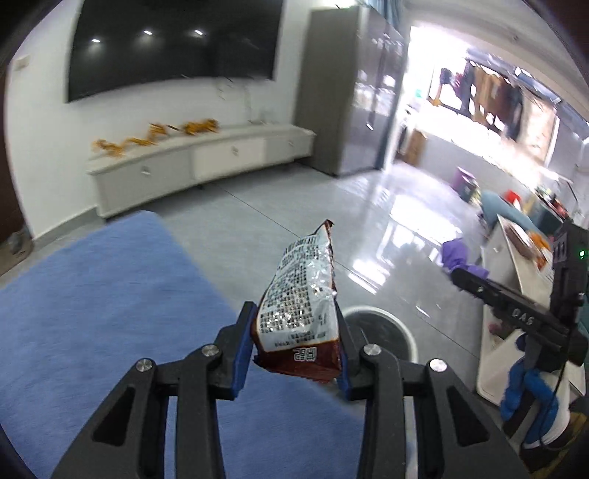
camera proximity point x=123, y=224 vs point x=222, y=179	point x=123, y=224
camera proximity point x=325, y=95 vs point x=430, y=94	point x=325, y=95
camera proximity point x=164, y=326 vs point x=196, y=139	point x=164, y=326
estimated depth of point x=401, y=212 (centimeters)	170
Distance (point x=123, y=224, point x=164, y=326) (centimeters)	27
